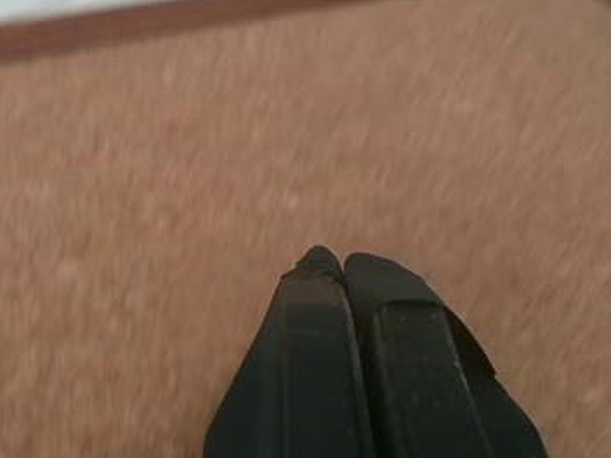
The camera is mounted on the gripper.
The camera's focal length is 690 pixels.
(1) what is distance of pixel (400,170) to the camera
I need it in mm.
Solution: Approximately 176 millimeters.
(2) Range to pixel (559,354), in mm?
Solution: Approximately 143 millimeters.
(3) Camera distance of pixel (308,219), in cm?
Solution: Approximately 16.0 centimeters.
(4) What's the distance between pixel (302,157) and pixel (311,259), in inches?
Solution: Approximately 3.1 inches.
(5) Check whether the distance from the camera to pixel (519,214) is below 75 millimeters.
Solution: No.
